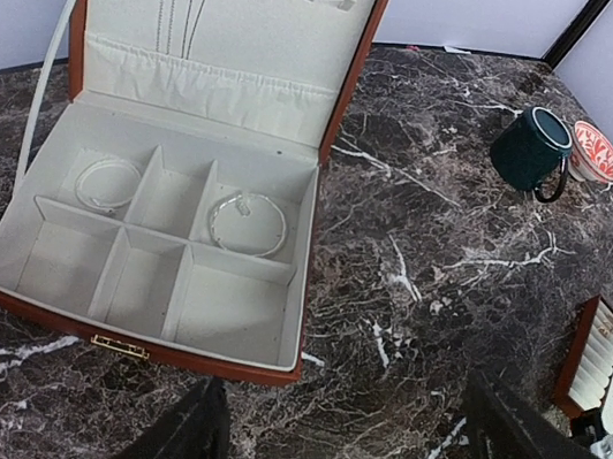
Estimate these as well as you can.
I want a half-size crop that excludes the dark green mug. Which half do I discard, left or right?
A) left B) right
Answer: B) right
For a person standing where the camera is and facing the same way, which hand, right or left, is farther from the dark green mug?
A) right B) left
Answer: B) left
